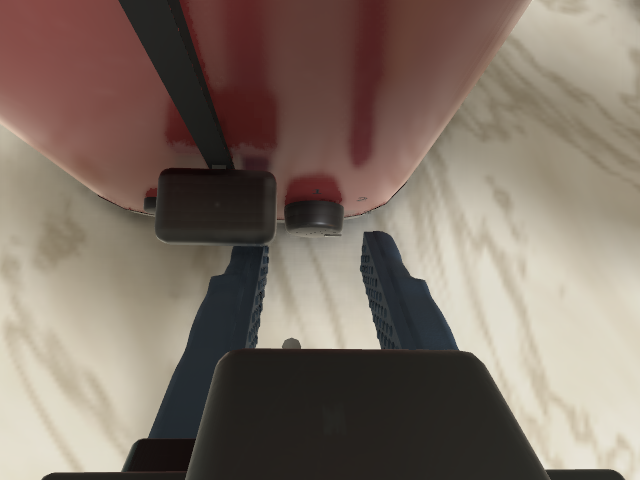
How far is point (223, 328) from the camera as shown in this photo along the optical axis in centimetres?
10.4

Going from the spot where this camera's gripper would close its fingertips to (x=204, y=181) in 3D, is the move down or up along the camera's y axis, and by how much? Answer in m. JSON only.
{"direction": "up", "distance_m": 0.020}

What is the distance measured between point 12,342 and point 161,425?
15.7 cm

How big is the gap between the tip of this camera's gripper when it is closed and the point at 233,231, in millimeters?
55

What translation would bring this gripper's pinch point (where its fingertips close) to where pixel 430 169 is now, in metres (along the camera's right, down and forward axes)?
(0.058, -0.040, 0.051)

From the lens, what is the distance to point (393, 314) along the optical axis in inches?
4.50

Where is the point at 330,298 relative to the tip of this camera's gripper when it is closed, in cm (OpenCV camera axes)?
(0.7, 2.4, 3.5)

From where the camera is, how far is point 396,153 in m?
0.13

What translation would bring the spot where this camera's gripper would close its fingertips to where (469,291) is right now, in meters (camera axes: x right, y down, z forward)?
(0.074, 0.021, 0.040)

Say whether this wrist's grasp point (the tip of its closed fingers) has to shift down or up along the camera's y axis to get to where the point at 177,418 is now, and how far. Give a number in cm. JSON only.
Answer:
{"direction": "down", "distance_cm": 2.9}

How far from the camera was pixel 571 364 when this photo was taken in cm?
20.4

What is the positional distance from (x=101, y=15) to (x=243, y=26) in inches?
0.91

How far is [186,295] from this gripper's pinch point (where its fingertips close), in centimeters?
7.1

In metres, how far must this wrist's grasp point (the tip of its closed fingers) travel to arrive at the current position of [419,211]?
0.07

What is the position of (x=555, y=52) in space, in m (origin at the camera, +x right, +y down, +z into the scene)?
(0.130, -0.103, 0.237)

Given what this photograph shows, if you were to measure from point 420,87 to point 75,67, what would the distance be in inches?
2.79

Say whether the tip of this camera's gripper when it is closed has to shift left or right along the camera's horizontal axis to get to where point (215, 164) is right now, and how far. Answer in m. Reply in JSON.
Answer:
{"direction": "left", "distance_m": 0.029}

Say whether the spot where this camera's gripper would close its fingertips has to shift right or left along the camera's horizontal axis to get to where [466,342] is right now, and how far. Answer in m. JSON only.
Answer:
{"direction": "right", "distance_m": 0.071}

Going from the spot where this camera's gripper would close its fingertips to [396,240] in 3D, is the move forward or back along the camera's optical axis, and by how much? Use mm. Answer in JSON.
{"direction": "forward", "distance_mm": 42}

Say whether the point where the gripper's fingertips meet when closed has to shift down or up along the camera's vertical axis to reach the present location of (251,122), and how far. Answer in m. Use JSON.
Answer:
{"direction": "up", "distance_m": 0.032}
